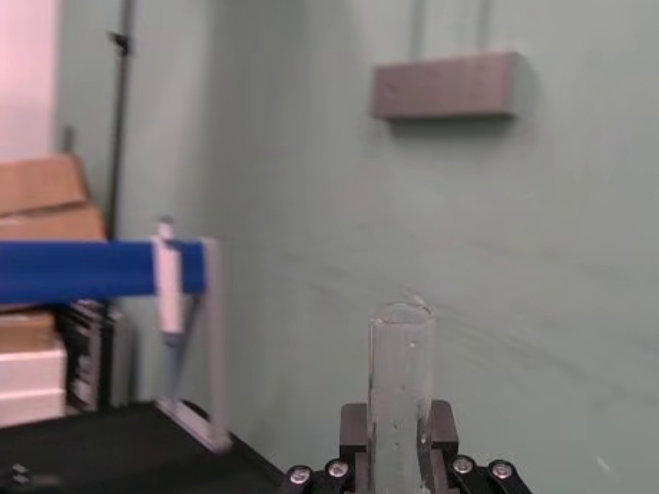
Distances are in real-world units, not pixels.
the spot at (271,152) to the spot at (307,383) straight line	49.5 centimeters
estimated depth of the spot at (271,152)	123.9 centimeters
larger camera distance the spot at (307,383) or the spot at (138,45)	the spot at (138,45)
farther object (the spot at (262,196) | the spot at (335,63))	the spot at (262,196)
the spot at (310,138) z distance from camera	113.3 centimeters
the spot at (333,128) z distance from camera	107.7 centimeters
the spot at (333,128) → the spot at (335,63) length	12.4 centimeters
